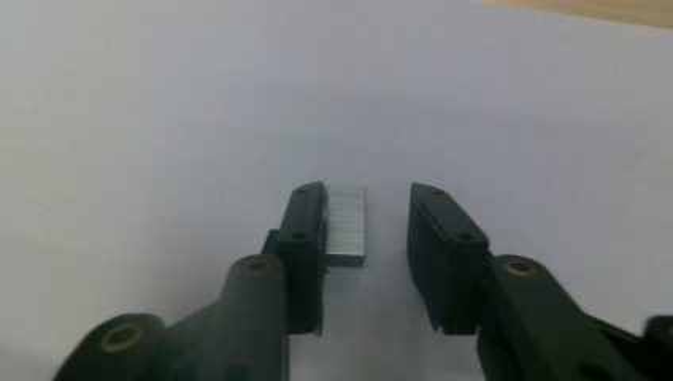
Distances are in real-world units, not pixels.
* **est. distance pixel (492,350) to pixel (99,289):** 0.106 metres.
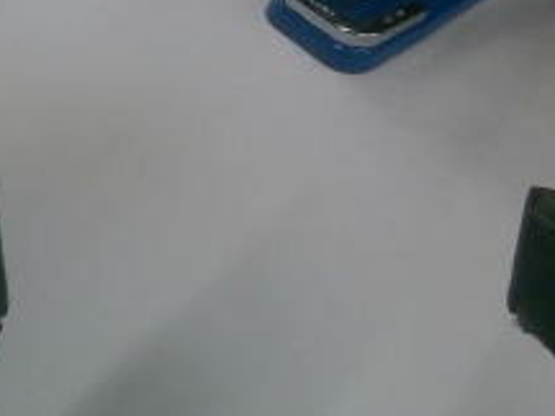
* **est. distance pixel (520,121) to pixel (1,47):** 0.212 metres.
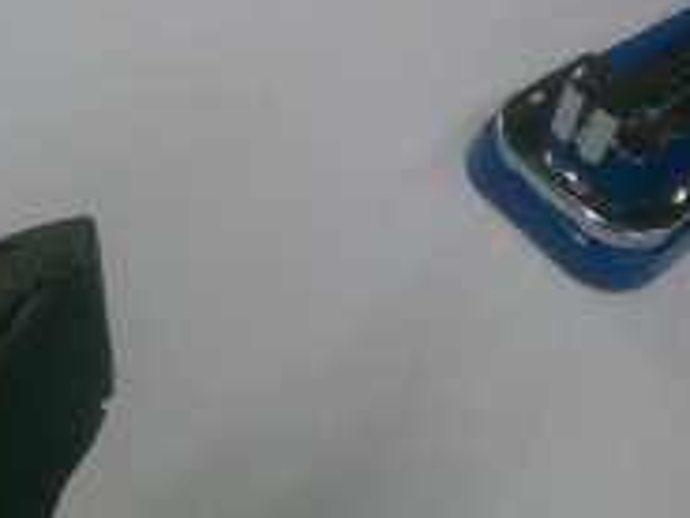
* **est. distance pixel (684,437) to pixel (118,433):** 0.119 metres.
